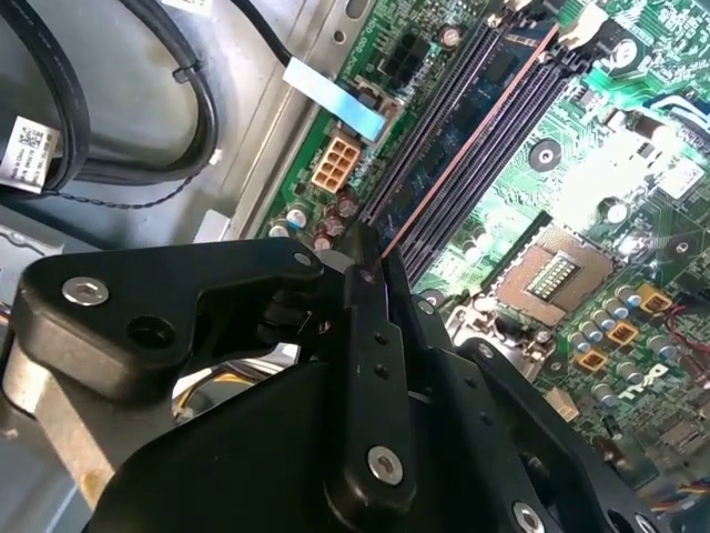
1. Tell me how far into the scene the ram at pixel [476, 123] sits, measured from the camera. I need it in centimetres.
Looks like 15.0 centimetres.
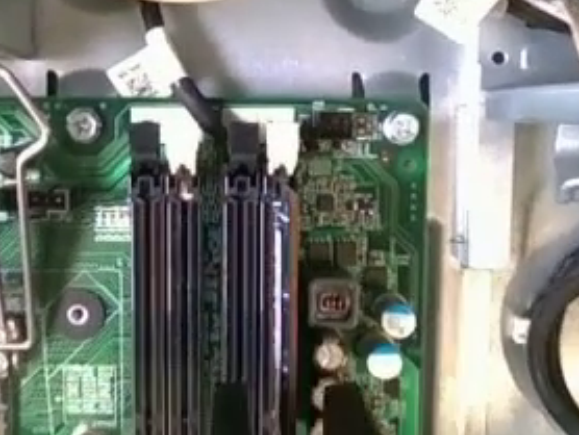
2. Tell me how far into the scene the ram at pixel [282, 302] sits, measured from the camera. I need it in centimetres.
Looks like 17.3 centimetres.
